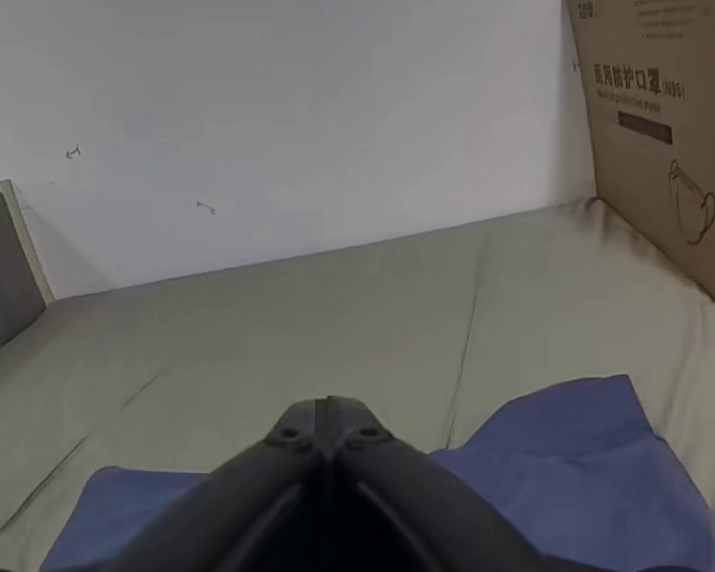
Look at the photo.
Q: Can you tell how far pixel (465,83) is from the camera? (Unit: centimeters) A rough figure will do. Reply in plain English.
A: Looks like 101 cm.
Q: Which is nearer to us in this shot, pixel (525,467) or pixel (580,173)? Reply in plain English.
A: Pixel (525,467) is in front.
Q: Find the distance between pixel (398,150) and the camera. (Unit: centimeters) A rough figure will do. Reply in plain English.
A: Roughly 109 cm.
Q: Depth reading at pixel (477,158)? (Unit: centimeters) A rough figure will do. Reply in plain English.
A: Roughly 108 cm from the viewpoint.
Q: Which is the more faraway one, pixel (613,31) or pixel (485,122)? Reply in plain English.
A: I'd go with pixel (485,122).
